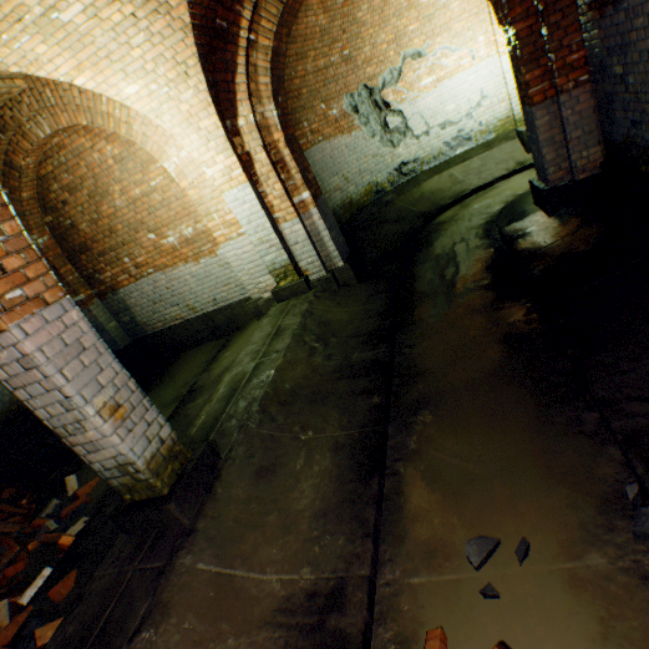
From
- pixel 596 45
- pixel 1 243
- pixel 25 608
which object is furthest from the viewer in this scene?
pixel 596 45

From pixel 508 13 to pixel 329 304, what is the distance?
425 centimetres

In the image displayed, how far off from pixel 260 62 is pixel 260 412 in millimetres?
4495

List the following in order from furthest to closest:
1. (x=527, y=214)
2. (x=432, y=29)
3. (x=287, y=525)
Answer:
(x=432, y=29) > (x=527, y=214) > (x=287, y=525)

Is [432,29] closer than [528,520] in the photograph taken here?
No

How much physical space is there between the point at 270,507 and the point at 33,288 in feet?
7.40

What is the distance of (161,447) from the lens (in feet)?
10.6

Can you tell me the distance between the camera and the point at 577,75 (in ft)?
14.7

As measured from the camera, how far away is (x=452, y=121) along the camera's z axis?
369 inches

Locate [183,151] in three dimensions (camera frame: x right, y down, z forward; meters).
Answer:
(-2.03, -2.53, 5.93)

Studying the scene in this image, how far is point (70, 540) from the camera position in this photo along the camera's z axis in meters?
4.36

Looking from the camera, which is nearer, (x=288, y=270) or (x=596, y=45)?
(x=596, y=45)

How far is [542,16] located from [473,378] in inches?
166

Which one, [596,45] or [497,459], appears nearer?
[497,459]

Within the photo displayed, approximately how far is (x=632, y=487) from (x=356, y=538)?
5.55 ft

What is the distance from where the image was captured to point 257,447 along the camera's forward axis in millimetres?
3696

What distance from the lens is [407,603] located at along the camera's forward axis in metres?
2.35

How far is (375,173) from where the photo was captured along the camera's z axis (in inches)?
368

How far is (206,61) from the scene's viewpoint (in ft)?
16.4

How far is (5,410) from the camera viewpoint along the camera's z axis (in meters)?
6.98

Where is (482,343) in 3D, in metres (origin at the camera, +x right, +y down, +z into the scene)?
(1.67, 0.19, 4.06)

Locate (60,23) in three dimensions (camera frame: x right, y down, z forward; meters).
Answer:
(-2.73, -3.15, 4.31)

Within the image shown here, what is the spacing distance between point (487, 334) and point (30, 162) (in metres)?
7.57
